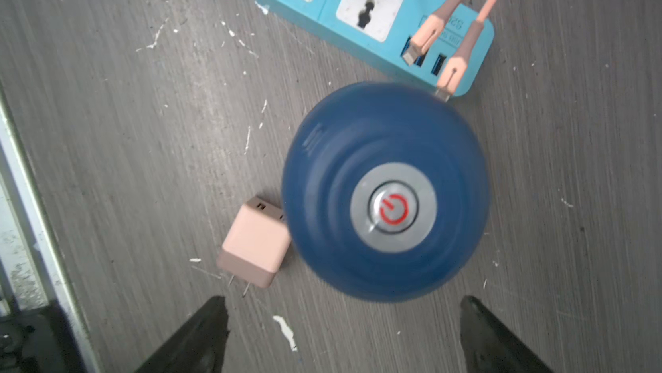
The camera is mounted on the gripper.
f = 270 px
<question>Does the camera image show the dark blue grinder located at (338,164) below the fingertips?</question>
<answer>no</answer>
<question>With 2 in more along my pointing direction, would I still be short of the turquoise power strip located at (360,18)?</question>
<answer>yes</answer>
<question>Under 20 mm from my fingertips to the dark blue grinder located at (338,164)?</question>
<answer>no</answer>
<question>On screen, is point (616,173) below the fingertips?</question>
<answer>no</answer>
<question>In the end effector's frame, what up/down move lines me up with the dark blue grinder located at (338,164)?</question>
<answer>up: 1.8 in</answer>
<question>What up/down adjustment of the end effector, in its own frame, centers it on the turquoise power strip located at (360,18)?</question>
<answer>up: 3.3 in</answer>
